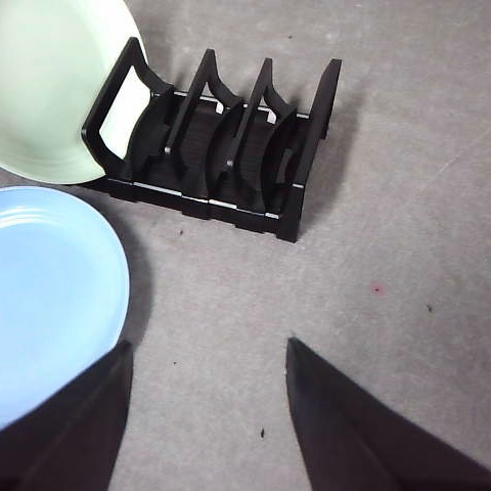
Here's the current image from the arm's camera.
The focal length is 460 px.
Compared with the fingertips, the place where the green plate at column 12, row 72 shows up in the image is higher.
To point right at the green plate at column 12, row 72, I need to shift 15.0 centimeters to the left and 6.7 centimeters up.
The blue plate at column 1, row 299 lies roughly 29.2 centimeters from the fingertips.
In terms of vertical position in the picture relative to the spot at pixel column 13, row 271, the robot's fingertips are further down.
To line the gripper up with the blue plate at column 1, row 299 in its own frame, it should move 16.2 centimeters to the left and 10.0 centimeters down.
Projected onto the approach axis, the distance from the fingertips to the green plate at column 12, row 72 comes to 27.9 centimeters.
